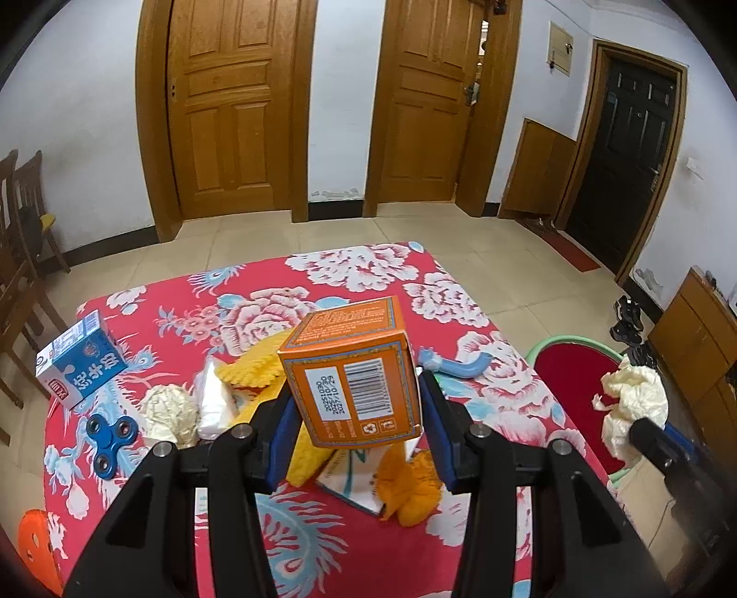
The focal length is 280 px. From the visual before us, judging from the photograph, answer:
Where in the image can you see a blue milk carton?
[78,364]

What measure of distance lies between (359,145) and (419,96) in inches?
25.27

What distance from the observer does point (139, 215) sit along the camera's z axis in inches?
49.73

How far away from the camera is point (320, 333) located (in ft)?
0.322

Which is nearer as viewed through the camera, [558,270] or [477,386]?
[477,386]

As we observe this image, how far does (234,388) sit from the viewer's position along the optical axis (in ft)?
0.758

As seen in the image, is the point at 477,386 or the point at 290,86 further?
the point at 290,86

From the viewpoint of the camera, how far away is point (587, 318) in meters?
1.234

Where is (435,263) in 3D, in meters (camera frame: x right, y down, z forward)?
(0.107, -0.062, 0.419)

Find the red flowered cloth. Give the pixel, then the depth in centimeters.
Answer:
(323, 276), 37.2 centimeters

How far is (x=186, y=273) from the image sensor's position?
124.2cm

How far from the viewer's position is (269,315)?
1.015ft

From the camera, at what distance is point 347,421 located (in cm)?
9.3

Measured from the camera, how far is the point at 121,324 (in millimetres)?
268

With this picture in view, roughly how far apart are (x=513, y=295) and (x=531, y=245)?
2.538ft

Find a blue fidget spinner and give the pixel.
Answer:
(111, 437)

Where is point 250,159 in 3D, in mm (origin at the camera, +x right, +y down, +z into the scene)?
(-721, -914, 1509)

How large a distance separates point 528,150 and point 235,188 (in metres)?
2.164

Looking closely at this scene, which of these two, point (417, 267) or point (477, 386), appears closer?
point (477, 386)

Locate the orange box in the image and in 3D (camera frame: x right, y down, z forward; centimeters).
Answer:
(353, 375), at (-0.4, 2.3, 8.8)

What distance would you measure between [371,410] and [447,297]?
0.966 feet
